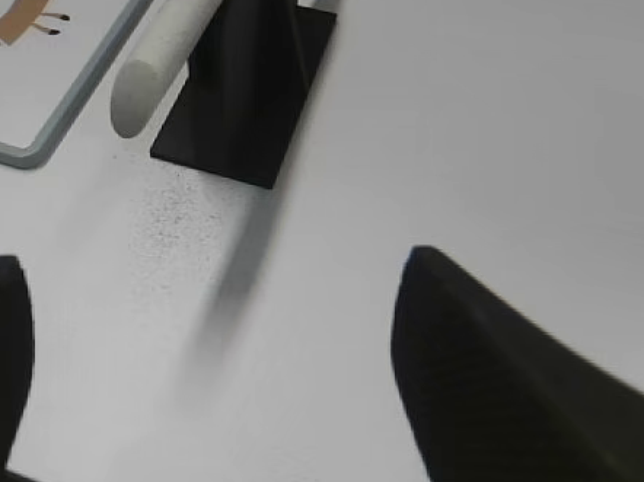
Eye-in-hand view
Along the tool axis, the black holder near (255,60) sits beyond the tool tip by 11.7 inches.
In the photo, the black holder near (255,60) is found to the right of the gripper.
